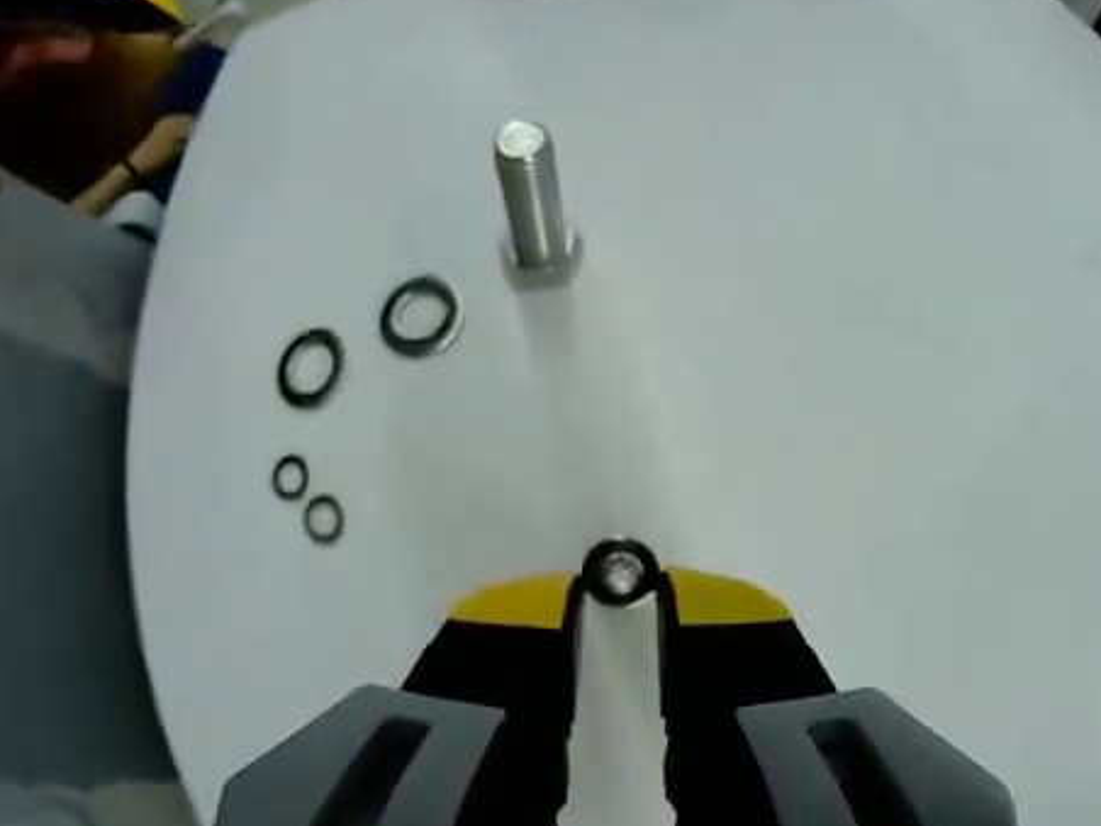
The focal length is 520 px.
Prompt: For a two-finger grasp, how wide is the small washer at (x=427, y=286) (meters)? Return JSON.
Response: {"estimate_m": 0.033}

